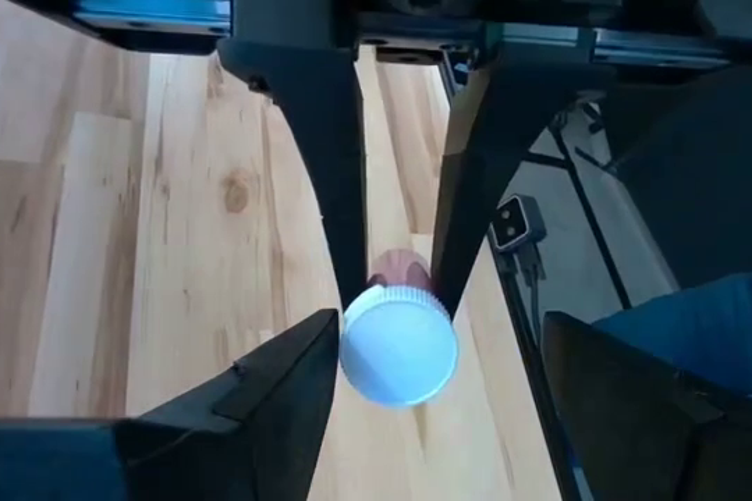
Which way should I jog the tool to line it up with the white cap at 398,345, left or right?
left
